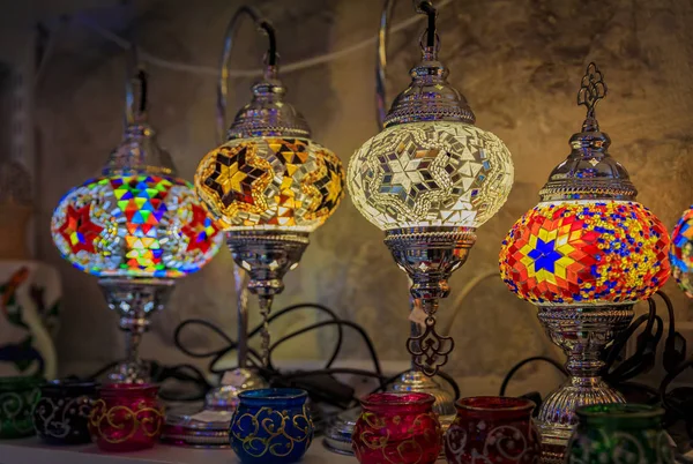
Measure how far the red mosaic candle holder at column 126, row 417 and the red and blue starburst lamp at column 134, row 236 are from each other. Use meters. Just the number. -> 0.148
How wide do my fingers need to spread to hold the red mosaic candle holder at column 126, row 417? Use meters. Just the number. -> 0.056
Looking at the picture, what's the actual width of the red and blue starburst lamp at column 134, row 236? Use meters. Just the number. -> 0.137
How long is the red and blue starburst lamp at column 134, row 236 physically? Use meters. Just the number. -> 0.246
